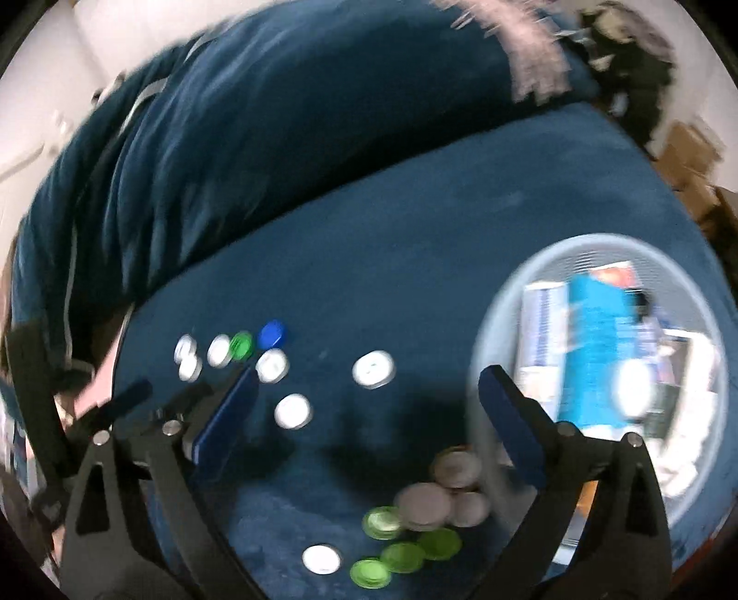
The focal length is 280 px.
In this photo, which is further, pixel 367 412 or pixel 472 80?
pixel 472 80

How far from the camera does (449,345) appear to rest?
0.23m

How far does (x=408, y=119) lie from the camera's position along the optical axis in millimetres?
339

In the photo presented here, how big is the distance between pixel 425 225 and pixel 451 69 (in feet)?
0.82

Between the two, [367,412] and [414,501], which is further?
[367,412]

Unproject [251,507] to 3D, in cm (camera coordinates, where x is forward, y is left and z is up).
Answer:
(19.4, 10.7, -18.8)

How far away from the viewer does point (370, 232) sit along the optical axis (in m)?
0.32

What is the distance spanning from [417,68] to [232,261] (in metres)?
0.37

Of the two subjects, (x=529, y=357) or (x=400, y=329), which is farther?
(x=400, y=329)

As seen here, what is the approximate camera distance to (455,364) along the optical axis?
0.732ft

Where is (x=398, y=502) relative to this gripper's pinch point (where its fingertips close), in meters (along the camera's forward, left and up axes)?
(0.028, -0.020, -0.100)

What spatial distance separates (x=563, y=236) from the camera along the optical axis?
0.26 meters

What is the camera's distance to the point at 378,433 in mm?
211

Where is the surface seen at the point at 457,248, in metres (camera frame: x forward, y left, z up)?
(0.280, -0.092, 0.056)

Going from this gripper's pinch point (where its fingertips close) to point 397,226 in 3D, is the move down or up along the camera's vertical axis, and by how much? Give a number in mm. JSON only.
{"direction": "up", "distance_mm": 122}

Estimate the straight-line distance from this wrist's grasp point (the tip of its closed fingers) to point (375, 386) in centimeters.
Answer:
10.8

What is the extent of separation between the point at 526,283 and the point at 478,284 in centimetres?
8.3

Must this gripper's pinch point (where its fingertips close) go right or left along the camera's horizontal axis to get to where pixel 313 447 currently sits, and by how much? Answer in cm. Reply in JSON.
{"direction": "left", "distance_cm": 4.7}

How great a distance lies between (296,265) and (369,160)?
0.628 feet

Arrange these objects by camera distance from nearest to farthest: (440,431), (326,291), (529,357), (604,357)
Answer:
(604,357)
(529,357)
(440,431)
(326,291)

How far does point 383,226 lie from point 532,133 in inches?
12.42

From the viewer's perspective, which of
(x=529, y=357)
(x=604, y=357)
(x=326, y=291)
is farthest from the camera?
(x=326, y=291)

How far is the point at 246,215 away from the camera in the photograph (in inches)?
14.68

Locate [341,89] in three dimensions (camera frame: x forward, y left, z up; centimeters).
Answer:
(28.8, 3.4, 27.3)

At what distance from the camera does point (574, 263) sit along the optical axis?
171mm

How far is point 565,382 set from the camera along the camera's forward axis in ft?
0.42

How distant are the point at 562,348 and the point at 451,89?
376 millimetres
